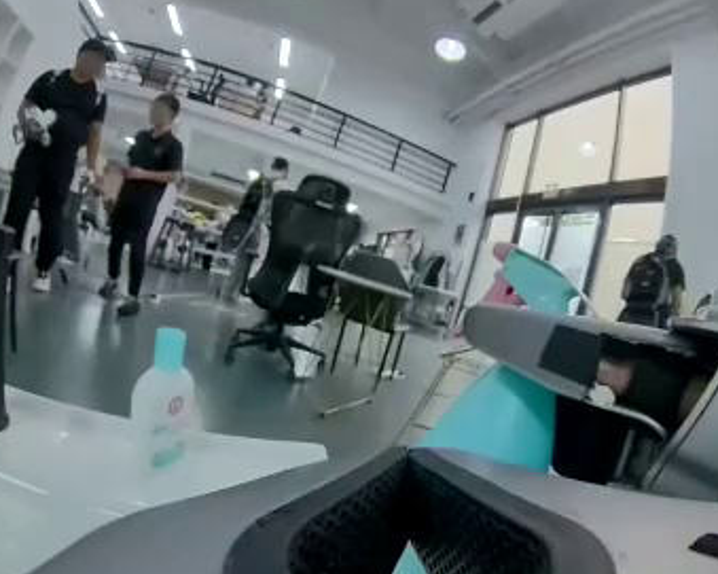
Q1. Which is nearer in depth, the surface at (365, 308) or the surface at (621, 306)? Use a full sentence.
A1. Comparing how far the surface at (365, 308) and the surface at (621, 306) are from the camera, the nearer is the surface at (365, 308).

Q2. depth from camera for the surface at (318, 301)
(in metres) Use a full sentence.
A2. The depth of the surface at (318, 301) is 1.76 meters.

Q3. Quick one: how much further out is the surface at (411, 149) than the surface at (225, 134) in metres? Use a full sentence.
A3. The additional distance from the camera to the surface at (411, 149), beyond the surface at (225, 134), is 1.12 meters.

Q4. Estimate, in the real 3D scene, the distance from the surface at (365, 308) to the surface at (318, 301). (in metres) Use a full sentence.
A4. The straight-line distance between the surface at (365, 308) and the surface at (318, 301) is 0.26 meters.

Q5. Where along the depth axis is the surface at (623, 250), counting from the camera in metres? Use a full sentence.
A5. The range from the camera to the surface at (623, 250) is 2.96 meters.

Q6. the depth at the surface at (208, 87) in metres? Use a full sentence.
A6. The surface at (208, 87) appears at a camera distance of 5.01 meters.

